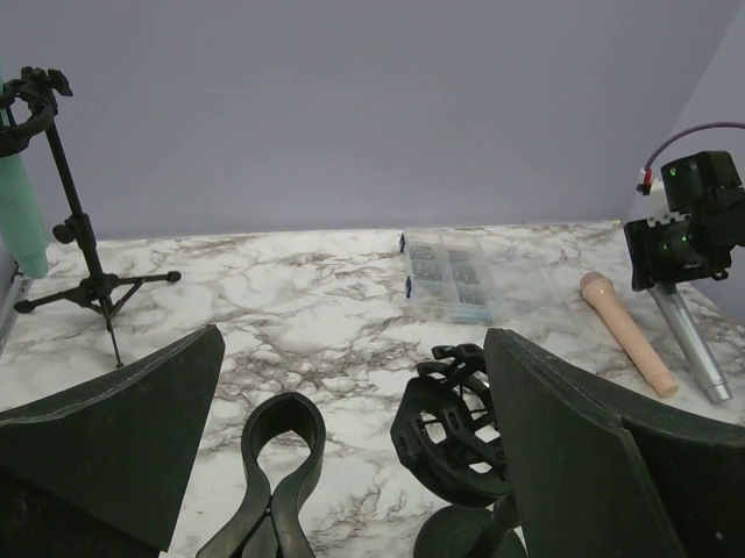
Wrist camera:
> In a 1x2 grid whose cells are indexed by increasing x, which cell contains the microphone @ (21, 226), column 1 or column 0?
column 0
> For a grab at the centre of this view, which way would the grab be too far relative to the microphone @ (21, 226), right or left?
right
